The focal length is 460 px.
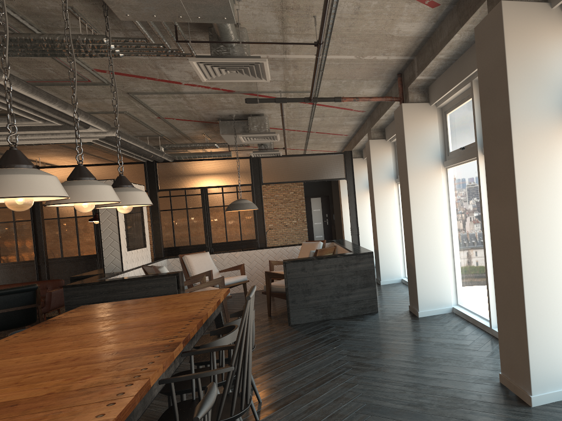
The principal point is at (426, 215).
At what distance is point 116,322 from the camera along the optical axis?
300 centimetres

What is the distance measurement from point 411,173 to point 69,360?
4006 mm

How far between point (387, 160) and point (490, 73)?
17.6 feet

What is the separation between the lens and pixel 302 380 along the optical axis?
3.85 metres

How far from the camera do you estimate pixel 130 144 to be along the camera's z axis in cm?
726

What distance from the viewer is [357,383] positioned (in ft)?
12.0

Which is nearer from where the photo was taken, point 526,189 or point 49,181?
point 49,181

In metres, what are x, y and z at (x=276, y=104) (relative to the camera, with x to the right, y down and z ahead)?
(-2.27, -1.67, 6.93)

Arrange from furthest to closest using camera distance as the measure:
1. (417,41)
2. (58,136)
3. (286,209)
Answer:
1. (286,209)
2. (58,136)
3. (417,41)

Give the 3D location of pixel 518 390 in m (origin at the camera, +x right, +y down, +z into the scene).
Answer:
(0.65, 1.22, 3.17)

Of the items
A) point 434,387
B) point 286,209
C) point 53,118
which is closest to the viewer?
point 434,387

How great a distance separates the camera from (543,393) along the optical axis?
304cm

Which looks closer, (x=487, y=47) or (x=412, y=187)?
(x=487, y=47)

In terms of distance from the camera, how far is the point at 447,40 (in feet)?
13.9

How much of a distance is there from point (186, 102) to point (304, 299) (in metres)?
3.23

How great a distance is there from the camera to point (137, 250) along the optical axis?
22.9 ft

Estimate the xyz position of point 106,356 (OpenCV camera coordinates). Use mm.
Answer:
(-1533, 678, 2193)

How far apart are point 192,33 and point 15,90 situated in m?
1.63

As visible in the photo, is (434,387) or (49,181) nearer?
(49,181)

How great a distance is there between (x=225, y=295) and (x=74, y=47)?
7.62ft

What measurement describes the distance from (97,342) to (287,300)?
3.38 meters

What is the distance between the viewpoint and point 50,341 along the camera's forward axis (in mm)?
2589

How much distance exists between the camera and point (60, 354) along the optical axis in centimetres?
228
